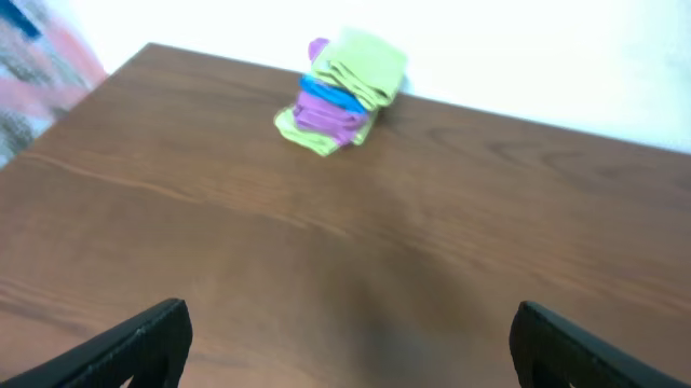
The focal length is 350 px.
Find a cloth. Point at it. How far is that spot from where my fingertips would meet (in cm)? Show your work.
Where the fingertips would meet: pixel (344, 318), depth ≈ 9.5 cm
Cloth: pixel (358, 65), depth ≈ 51.5 cm
Forward = object depth − fingertip depth = 51.5 − 9.5 = 42.0 cm
Right of the fingertips ≈ 1.7 cm
Down from the fingertips ≈ -22.5 cm
Distance = √(forward² + right² + down²) = √(42.0² + 1.7² + (-22.5)²) = 47.7 cm
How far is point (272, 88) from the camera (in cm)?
66.7
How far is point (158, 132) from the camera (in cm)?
57.2
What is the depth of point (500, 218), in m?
0.52
